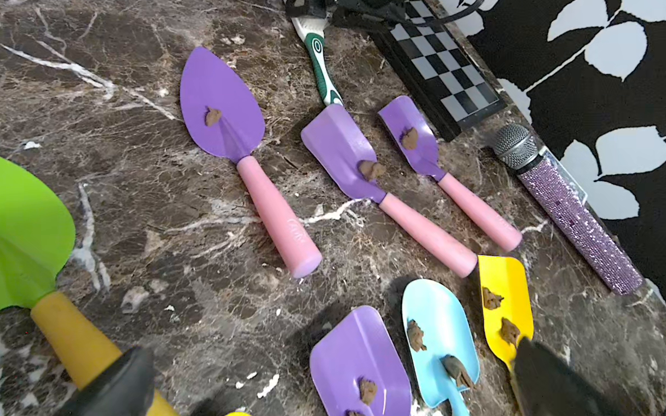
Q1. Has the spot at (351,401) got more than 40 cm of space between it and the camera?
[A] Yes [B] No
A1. [B]

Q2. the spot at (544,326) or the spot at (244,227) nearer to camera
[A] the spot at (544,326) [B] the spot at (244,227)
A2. [B]

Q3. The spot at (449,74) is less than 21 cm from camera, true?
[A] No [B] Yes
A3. [A]

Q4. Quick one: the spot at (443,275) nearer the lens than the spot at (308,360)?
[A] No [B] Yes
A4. [A]

